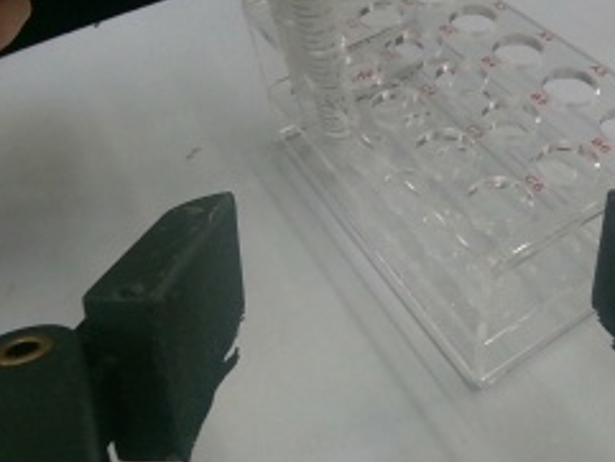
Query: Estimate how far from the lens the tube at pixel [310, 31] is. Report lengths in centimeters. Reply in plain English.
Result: The camera is separated from the tube at pixel [310, 31] by 19.0 cm.
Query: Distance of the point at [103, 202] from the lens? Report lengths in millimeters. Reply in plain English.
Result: Looking through the camera, the point at [103, 202] is about 267 mm away.
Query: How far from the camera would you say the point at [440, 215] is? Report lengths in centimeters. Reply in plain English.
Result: The point at [440, 215] sits 14.0 cm from the camera.
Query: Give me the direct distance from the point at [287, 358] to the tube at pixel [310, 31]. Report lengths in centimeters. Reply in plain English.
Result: A string stretched from the point at [287, 358] to the tube at pixel [310, 31] would measure 11.4 cm.
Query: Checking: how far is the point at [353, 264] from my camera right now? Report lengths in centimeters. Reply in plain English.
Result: The point at [353, 264] appears at a camera distance of 22.1 cm.
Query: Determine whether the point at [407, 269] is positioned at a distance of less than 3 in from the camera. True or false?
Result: False.
